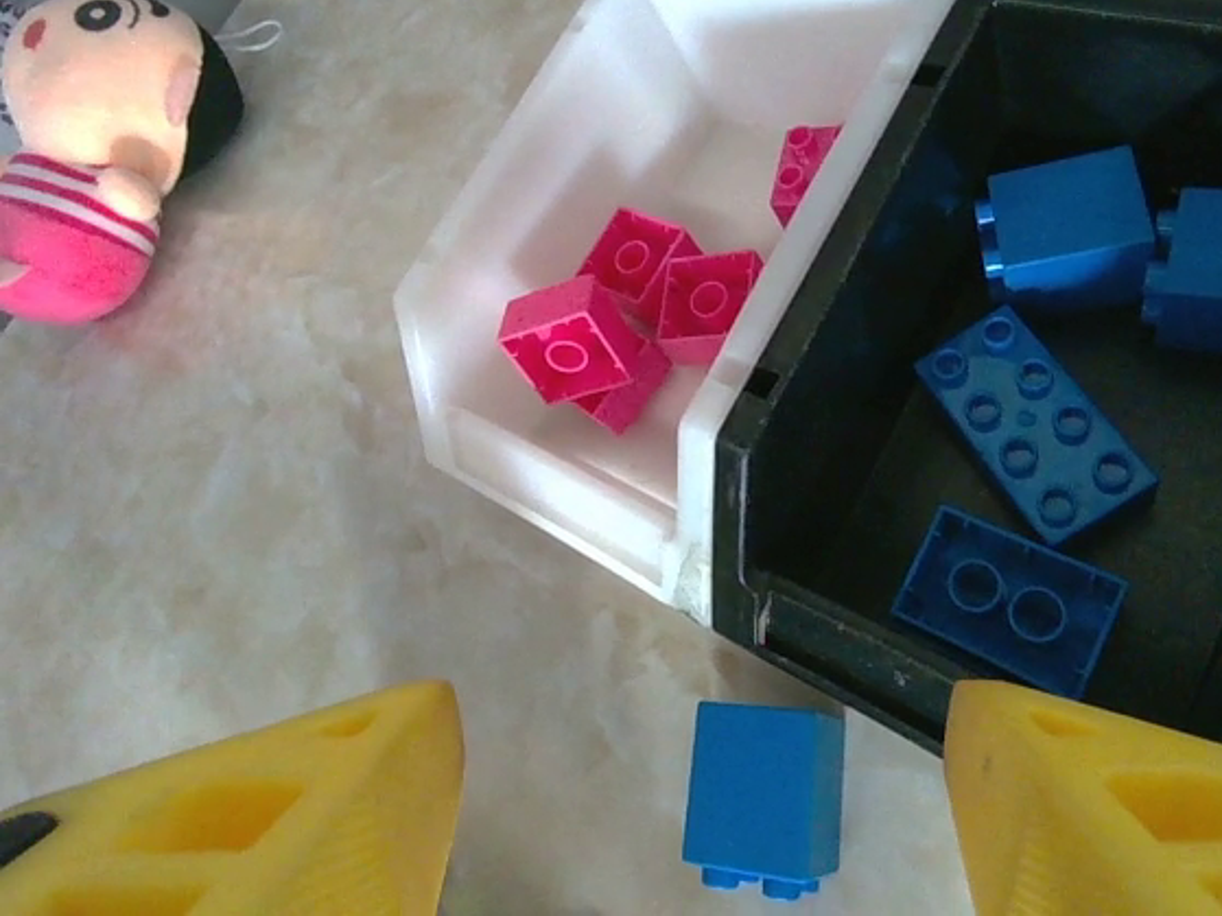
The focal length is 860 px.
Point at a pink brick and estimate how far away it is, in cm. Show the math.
Position in the image: (565, 335)
Edges: (534, 292), (610, 390)
Span in pixels = sqrt((610 - 534)^2 + (390 - 292)^2) = 124 px
Real span: about 3.9 cm
Distance from the camera = focal length * real span / span in pixels = 860 * 3.9 / 124 = 27.0 cm
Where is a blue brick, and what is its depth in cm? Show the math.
Position in the image: (1056, 455)
Edges: (965, 332), (1105, 517)
Span in pixels = sqrt((1105 - 965)^2 + (517 - 332)^2) = 232 px
Real span: about 6.2 cm
Distance from the camera = focal length * real span / span in pixels = 860 * 6.2 / 232 = 23.0 cm
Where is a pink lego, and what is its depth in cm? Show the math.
Position in the image: (707, 287)
Edges: (700, 364), (716, 254)
Span in pixels = sqrt((716 - 700)^2 + (364 - 254)^2) = 111 px
Real span: about 3.7 cm
Distance from the camera = focal length * real span / span in pixels = 860 * 3.7 / 111 = 28.7 cm
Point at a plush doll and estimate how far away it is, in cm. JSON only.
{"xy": [123, 97], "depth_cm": 41.5}
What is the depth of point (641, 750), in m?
0.258
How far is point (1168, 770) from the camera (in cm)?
7.0
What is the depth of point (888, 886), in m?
0.219
